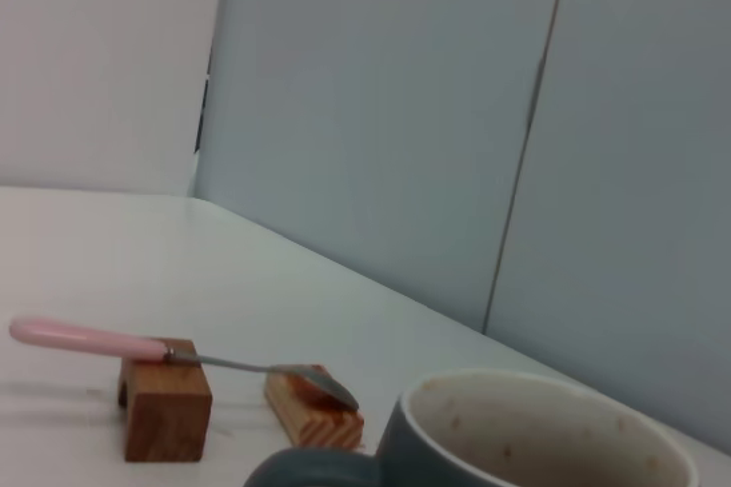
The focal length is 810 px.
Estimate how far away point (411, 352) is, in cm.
52.6
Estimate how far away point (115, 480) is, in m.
0.31
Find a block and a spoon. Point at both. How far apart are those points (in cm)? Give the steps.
Block: at (167, 398), depth: about 32.4 cm
Spoon: at (40, 331), depth: about 33.2 cm
Gap across the image: about 5.9 cm
Depth gap = 33.2 - 32.4 = 0.8 cm
Straight-line distance = sqrt(gap across the image^2 + depth gap^2) = sqrt(5.9^2 + 0.8^2) = 6.0 cm
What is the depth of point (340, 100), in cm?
71.2
